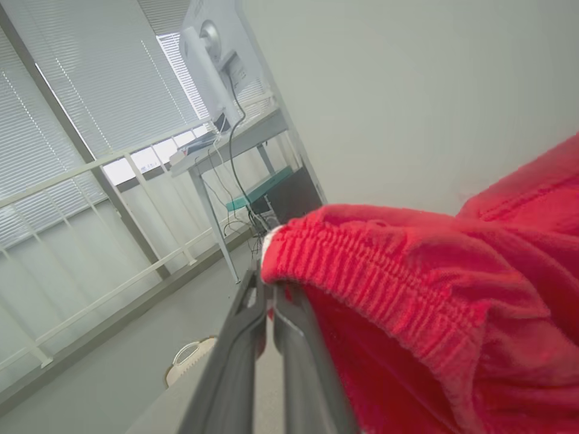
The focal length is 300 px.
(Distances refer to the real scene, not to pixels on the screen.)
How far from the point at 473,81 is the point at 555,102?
115mm

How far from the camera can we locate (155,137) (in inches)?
70.68

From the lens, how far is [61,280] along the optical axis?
156.6 cm

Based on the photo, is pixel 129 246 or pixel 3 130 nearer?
pixel 3 130

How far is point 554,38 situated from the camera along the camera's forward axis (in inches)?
16.47

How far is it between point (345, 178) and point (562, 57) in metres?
0.423

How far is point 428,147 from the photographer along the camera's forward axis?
59.2 centimetres

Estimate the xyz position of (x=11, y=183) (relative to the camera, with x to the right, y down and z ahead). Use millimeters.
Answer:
(-1415, -171, 1380)

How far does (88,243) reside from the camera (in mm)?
1641

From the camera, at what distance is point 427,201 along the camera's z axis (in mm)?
646

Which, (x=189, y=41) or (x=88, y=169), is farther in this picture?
(x=88, y=169)

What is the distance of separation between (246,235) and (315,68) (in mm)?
1476

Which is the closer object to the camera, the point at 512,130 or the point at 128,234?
the point at 512,130

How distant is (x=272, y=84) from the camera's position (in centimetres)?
72.5

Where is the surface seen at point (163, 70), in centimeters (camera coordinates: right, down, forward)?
(-79.2, -92.1, 179.8)

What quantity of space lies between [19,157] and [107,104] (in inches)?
20.89

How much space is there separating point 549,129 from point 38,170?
1.975m

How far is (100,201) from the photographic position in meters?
1.646

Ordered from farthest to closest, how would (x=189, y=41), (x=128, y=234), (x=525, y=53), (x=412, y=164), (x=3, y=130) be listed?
1. (x=128, y=234)
2. (x=3, y=130)
3. (x=189, y=41)
4. (x=412, y=164)
5. (x=525, y=53)

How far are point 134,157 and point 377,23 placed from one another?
1630mm

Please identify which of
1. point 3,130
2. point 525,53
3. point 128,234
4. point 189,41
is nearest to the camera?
point 525,53

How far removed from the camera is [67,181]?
5.032 feet

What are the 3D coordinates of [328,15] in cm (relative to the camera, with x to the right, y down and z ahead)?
(7.5, -39.0, 57.8)
